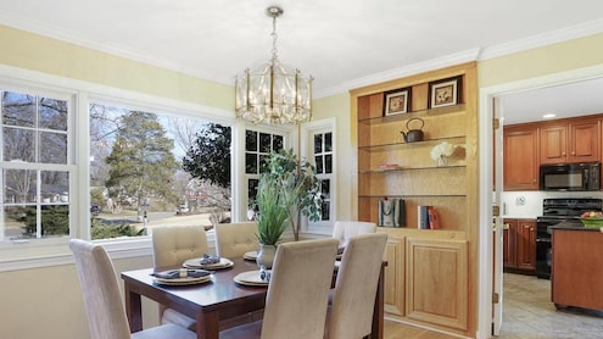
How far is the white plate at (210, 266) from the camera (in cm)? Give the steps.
Edges: (182, 263), (234, 264)
Physical size ≈ 35.0 cm
Apparent size = √((234 − 182)² + (264 − 263)²) = 52 px
Focal length ≈ 360 px
Distance = focal length × physical size / apparent size = 360 × 35.0 / 52 = 242.3 cm
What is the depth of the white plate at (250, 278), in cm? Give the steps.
Edges: (233, 277), (270, 278)
Physical size ≈ 20.7 cm
Apparent size = √((270 − 233)² + (278 − 277)²) = 37 px
Distance = focal length × physical size / apparent size = 360 × 20.7 / 37 = 201.4 cm
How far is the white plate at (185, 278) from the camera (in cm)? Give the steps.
Edges: (152, 276), (211, 276)
Physical size ≈ 33.9 cm
Apparent size = 211 − 152 = 59 px
Distance = focal length × physical size / apparent size = 360 × 33.9 / 59 = 206.8 cm
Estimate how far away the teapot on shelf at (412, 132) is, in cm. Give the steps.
Edges: (412, 117), (412, 142)
Physical size ≈ 26.0 cm
Apparent size = 142 − 117 = 25 px
Distance = focal length × physical size / apparent size = 360 × 26.0 / 25 = 374.4 cm
